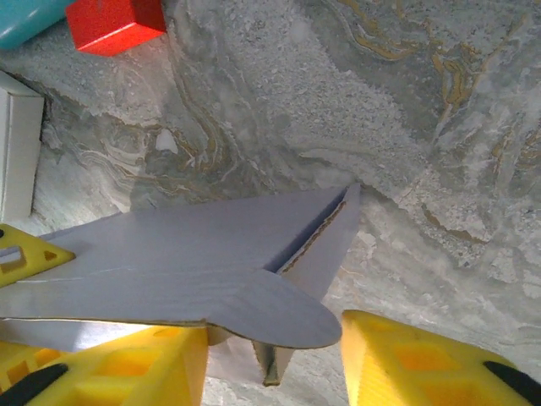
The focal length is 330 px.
L/R of the red block w.r.t. gripper: Left.
the teal cylinder vs the paper box at (245, 268) gripper proximity: The paper box.
the red block depth (from camera): 22cm.
TCP vertical move in camera frame for the red block: Up.
